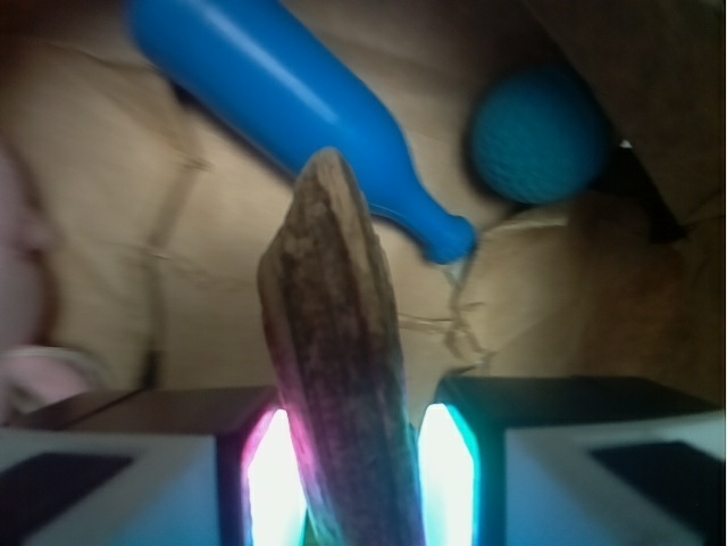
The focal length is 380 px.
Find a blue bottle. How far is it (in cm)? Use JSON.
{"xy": [243, 56], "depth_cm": 8.8}
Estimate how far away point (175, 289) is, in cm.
12.1
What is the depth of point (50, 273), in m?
0.11
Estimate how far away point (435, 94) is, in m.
0.13
